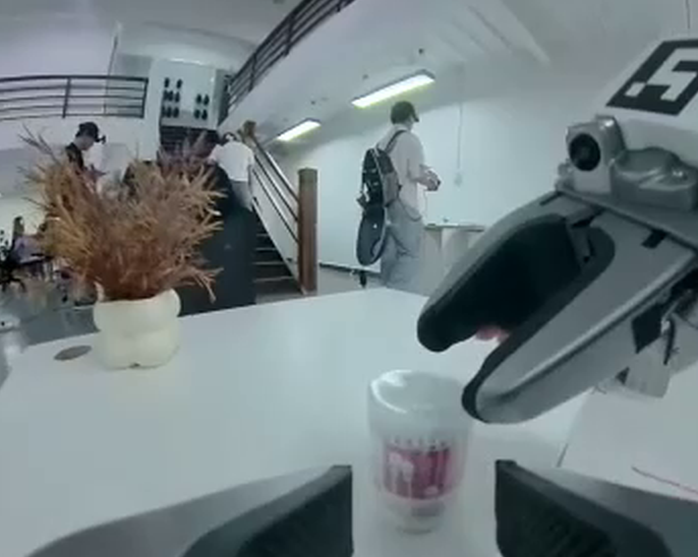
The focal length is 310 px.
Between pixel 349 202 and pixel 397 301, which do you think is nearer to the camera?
pixel 397 301

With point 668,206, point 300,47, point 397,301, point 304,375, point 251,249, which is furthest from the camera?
point 300,47

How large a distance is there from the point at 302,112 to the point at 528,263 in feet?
17.23

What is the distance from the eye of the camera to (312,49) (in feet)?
9.78

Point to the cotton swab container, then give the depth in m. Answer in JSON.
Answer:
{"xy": [422, 470], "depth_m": 0.139}

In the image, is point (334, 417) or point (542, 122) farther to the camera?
point (542, 122)

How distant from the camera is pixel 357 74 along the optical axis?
3363 mm

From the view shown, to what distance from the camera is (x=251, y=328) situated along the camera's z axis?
20.15 inches

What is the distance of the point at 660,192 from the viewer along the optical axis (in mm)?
79

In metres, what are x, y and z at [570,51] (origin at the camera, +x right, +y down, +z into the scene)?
(1.831, -2.152, 2.015)

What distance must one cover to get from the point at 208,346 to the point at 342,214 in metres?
4.36

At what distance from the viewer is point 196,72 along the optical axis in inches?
230.96

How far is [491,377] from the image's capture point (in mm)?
90

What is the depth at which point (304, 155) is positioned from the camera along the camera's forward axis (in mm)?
5394

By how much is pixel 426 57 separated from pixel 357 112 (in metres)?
1.54

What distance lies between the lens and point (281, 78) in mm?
3626

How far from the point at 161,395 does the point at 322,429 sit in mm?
175

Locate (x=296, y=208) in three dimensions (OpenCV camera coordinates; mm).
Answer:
(-602, -789, 3524)
